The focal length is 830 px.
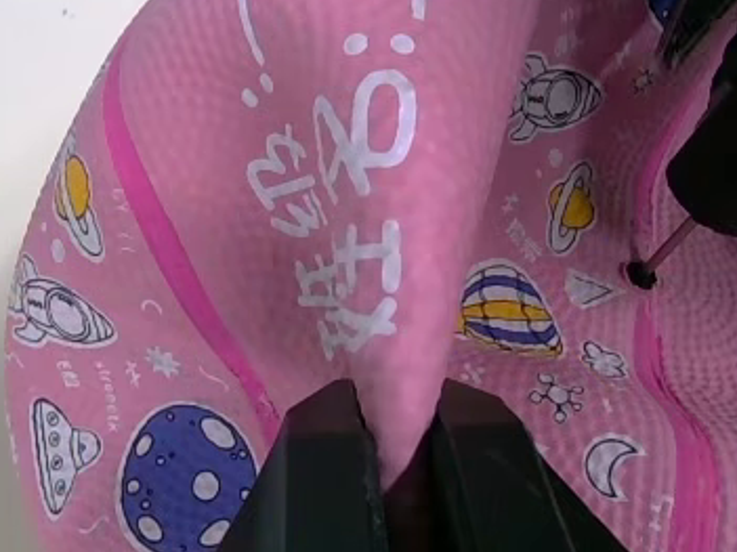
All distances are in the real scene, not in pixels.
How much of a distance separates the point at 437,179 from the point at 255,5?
0.03 meters

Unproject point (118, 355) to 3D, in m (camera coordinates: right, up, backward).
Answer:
(-0.039, -0.012, -0.125)

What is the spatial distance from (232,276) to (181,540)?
0.137 feet

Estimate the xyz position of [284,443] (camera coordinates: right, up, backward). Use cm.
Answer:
(-0.8, -1.5, -7.3)

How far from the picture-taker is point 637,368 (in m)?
0.14

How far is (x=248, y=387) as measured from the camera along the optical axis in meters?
0.12

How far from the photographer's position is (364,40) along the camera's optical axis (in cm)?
8.6

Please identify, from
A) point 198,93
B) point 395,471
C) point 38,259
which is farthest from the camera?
point 38,259

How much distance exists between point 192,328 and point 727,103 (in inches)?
3.62

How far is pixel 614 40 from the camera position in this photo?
0.15m

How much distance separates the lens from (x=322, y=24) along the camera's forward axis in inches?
3.47

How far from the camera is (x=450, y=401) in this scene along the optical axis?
0.08 meters

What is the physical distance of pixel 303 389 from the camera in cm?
10.2

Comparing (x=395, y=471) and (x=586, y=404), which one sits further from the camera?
(x=586, y=404)

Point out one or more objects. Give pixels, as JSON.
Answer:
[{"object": "needle", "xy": [672, 240]}]

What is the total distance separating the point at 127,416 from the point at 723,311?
0.342 feet

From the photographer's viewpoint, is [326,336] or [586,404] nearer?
[326,336]

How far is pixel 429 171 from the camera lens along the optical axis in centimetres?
8.2
